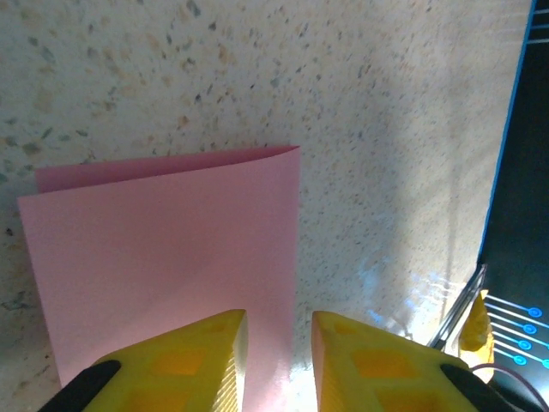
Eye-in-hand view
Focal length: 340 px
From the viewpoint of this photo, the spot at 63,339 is 0.092 metres away.
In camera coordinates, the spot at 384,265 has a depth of 0.252 metres.
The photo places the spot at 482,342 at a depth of 0.525 metres.
